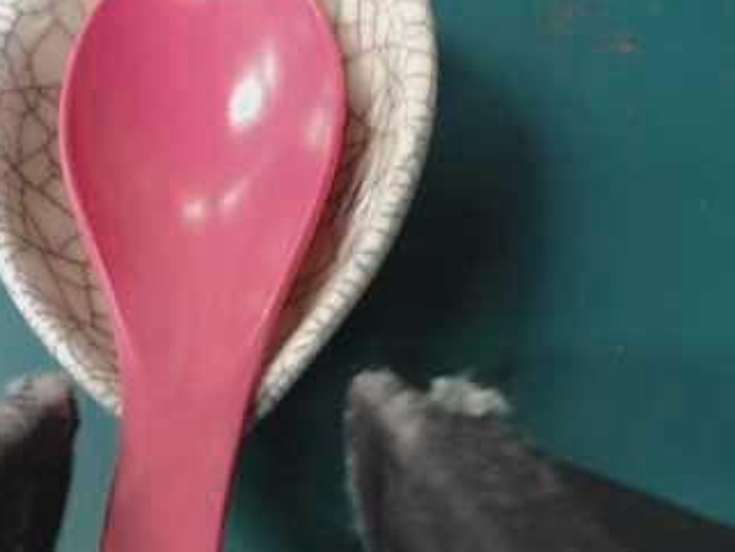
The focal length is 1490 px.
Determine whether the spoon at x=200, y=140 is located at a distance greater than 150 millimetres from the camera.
yes
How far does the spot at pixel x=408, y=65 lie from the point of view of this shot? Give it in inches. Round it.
8 inches
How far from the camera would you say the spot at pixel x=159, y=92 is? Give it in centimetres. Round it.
20 centimetres
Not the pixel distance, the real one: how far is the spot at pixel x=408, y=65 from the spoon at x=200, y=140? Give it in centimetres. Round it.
3 centimetres
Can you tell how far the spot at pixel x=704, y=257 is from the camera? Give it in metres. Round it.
0.21 metres
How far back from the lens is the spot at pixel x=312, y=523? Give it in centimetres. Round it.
19 centimetres
